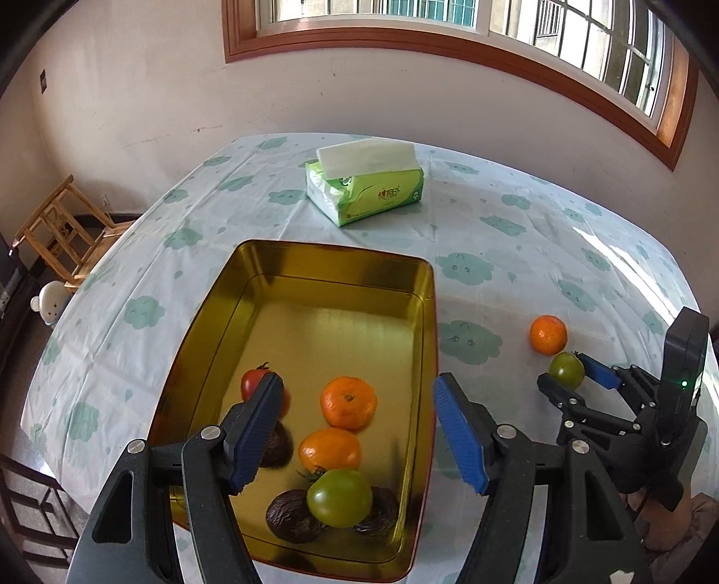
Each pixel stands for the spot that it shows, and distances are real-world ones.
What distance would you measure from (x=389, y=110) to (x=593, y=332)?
735 millimetres

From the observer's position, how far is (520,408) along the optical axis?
0.196 m

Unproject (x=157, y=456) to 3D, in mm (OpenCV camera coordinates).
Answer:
(-65, 49, 62)

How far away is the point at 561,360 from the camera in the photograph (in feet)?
0.633

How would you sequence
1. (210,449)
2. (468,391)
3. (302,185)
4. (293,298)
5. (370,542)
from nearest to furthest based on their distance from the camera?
(210,449) → (370,542) → (468,391) → (293,298) → (302,185)

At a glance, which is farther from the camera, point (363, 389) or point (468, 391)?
point (468, 391)

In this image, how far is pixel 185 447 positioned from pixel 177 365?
0.125 metres

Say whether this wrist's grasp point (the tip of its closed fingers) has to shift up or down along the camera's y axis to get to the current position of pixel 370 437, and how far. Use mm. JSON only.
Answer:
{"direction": "down", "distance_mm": 61}

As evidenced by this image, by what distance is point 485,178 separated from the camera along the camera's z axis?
43.9cm

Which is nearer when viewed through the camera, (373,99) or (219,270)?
(219,270)

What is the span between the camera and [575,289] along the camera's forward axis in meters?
0.280

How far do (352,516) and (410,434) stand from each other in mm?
83

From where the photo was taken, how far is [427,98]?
1.917ft

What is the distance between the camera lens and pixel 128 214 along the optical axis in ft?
4.065

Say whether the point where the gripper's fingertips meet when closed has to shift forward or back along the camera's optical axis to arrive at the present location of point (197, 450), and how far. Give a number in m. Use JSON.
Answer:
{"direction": "back", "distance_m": 0.068}

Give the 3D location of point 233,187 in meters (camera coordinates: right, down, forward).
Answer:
(-0.204, -0.194, 0.393)

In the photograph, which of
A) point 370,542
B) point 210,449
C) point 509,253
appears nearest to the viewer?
point 210,449

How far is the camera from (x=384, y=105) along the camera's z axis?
0.632 meters

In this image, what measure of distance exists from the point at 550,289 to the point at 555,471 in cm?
28.8

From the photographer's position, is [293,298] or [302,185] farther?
[302,185]

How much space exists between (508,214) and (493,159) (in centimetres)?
44.9

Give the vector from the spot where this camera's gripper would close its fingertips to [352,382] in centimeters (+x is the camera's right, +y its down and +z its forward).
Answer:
(-0.3, 1.7, 5.1)

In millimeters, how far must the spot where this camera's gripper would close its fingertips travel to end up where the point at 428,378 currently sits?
76

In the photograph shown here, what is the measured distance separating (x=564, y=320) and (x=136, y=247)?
1.894ft

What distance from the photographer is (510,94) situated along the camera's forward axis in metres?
0.496

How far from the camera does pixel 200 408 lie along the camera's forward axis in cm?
18.9

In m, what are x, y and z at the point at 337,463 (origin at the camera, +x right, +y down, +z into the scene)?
(-0.012, 0.097, 0.150)
